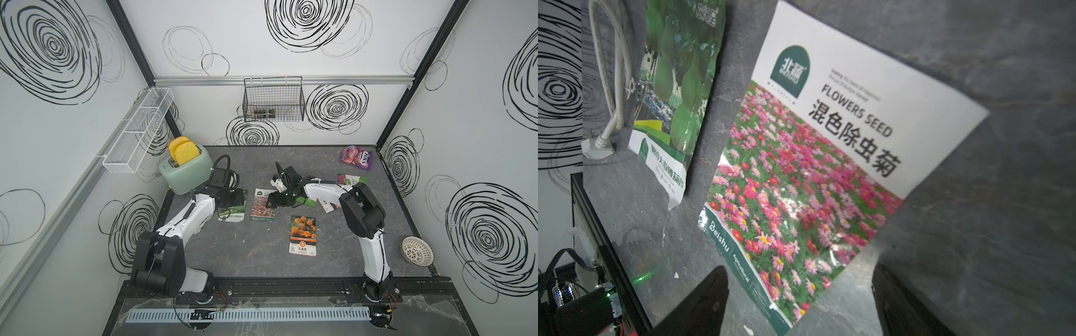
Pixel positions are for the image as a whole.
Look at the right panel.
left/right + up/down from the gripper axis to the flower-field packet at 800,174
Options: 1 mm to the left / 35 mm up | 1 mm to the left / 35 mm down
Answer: 1 mm to the left / 35 mm up
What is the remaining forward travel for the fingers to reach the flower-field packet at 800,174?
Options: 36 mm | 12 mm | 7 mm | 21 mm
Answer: 36 mm
